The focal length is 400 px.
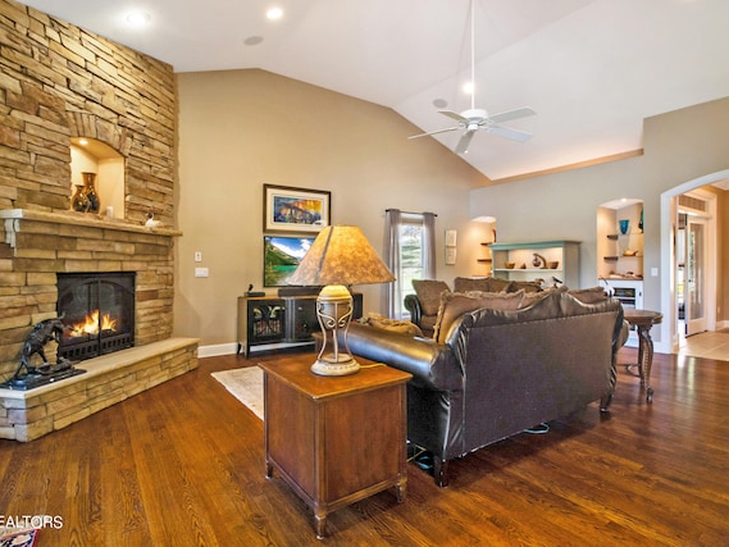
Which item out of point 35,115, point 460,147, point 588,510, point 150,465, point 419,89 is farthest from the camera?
point 419,89

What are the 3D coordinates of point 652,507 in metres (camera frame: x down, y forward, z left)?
(1.20, 2.09, -1.48)

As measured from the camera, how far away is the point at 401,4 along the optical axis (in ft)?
14.9

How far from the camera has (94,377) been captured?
335 cm

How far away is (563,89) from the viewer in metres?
5.94

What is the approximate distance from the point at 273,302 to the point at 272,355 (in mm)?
778

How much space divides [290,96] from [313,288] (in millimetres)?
2970

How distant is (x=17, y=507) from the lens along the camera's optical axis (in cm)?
203

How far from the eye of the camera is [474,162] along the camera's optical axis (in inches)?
331

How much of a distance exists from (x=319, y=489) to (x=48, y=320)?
9.20 feet

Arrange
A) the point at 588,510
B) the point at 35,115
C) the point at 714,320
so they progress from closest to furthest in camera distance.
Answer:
the point at 588,510
the point at 35,115
the point at 714,320

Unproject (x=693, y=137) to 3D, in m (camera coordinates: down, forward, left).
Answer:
(-1.87, 5.62, -4.52)

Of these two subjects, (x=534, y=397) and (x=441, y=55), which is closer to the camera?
(x=534, y=397)

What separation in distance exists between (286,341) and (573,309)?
12.6 ft

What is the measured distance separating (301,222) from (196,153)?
1766 mm

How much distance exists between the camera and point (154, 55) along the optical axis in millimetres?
4616

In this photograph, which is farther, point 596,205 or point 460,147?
point 596,205

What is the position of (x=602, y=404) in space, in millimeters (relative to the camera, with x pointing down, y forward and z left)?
(1103, 3438, -2009)

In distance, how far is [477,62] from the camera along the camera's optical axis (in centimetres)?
583

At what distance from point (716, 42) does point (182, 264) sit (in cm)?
693

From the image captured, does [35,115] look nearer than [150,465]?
No

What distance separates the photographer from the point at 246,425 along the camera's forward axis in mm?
3152

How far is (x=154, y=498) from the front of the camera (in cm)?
213
